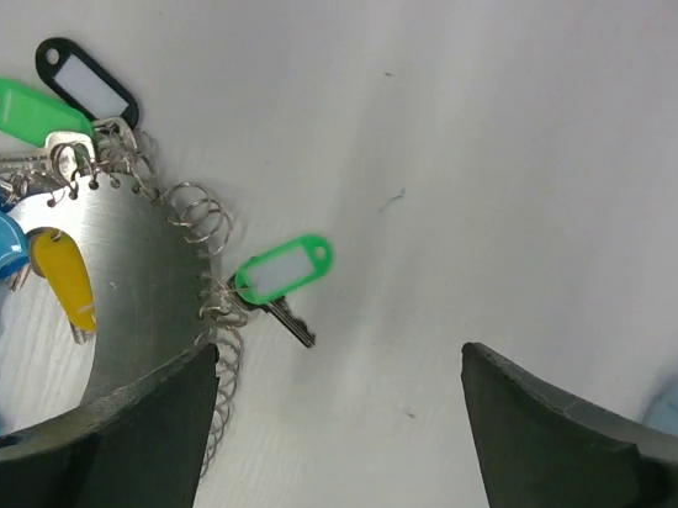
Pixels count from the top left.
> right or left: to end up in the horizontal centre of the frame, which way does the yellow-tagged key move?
Right
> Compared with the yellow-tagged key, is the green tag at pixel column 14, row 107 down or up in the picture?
Up
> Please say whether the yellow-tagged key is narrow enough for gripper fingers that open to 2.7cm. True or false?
True
